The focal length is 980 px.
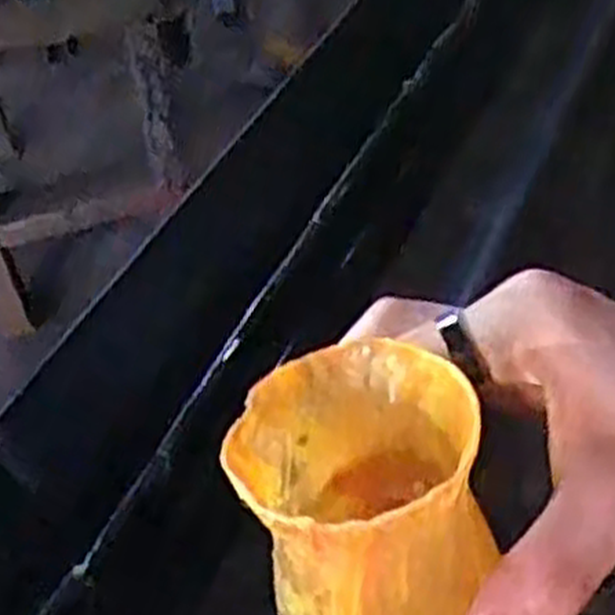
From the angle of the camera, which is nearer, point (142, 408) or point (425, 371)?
point (425, 371)

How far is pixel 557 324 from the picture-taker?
10.23 inches

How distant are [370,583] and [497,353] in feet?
0.24

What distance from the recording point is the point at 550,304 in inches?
10.31

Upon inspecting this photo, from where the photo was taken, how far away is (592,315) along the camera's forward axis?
10.40 inches

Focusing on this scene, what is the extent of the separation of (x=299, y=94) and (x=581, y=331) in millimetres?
579

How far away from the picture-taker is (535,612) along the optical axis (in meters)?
0.24

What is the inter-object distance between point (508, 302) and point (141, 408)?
2.082ft

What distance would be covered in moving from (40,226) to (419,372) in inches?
26.20

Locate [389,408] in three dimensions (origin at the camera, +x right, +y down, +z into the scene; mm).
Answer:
(21, 26, 255)

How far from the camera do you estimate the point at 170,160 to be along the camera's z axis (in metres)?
0.83

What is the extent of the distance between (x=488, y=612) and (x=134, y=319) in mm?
630

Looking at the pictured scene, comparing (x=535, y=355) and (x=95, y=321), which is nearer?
(x=535, y=355)

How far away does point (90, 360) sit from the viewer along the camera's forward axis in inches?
33.33

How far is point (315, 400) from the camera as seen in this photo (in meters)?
0.25

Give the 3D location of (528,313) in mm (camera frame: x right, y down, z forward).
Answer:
(59, 2, 262)

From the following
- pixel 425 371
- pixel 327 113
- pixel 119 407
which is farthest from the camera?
pixel 119 407

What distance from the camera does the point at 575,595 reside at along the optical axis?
23.8cm

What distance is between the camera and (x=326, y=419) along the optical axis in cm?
25.6

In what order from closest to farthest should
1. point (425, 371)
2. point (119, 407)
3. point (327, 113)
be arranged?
point (425, 371) < point (327, 113) < point (119, 407)

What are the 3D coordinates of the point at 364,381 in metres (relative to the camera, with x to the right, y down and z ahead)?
(0.015, 0.019, 0.255)
